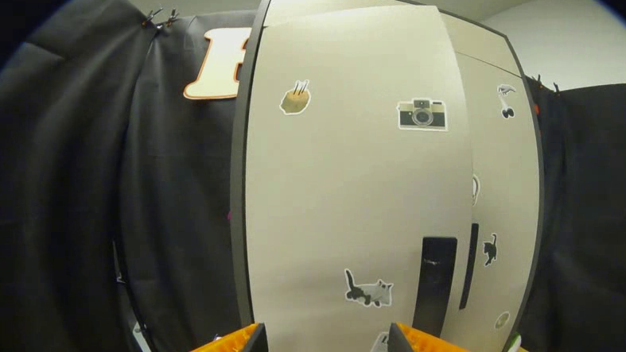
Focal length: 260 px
Prompt: Which one is less deep in the scene, the surface at (200, 210) or the surface at (262, 269)? Answer in a sentence.
Response: Pretty sure it's the surface at (262, 269).

Prompt: Can you tell how far the surface at (317, 291) is from the camera in mm? A rough figure will do. Tell me briefly.
Response: Around 265 mm.

Prompt: Which is nearer to the camera, would you say: the surface at (165, 269) or the surface at (499, 322)? Tell me briefly.
Response: Closer: the surface at (499, 322)

Prompt: Based on this photo, what's the distance between the surface at (262, 269) and the surface at (317, 291) in mm? A rough figure will do. Answer in a sentence.
Response: They're about 72 mm apart.

Prompt: Looking at this photo, what's the depth of the surface at (264, 319) in mm? A rough figure will do. Tell me briefly.
Response: Maybe 272 mm.

Prompt: Let me know the depth of the surface at (264, 225). Use mm. A rough figure will do. Tell me briefly.
Response: 286 mm or so.

Prompt: The surface at (499, 322) from the surface at (264, 319), distance in mm? A rough figure will do. Answer in a sentence.
Response: It's about 416 mm.

